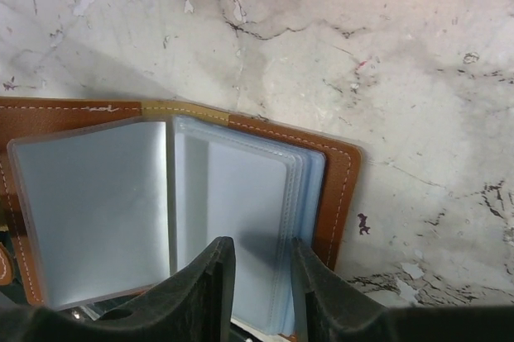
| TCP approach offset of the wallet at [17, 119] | 29 millimeters. |
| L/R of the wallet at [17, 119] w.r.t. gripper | Left. |
